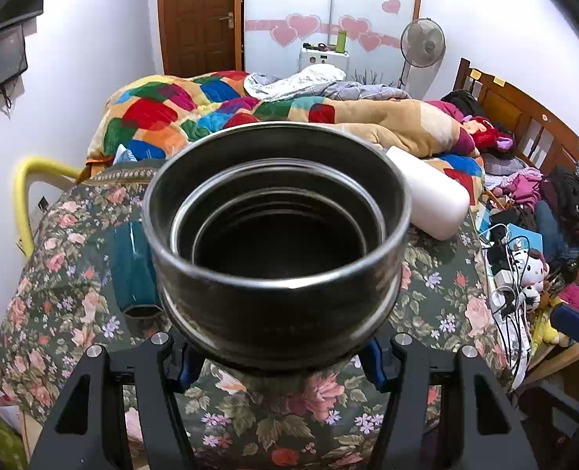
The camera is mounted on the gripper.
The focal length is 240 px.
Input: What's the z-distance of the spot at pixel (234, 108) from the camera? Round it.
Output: 70 centimeters
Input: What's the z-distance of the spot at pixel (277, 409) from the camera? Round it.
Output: 17 centimeters
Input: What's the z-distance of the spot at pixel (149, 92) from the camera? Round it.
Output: 59 centimeters
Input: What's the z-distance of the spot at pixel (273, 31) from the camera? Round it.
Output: 143 centimeters
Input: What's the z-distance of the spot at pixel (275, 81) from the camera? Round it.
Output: 87 centimeters
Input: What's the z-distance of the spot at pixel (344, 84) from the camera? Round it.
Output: 71 centimeters
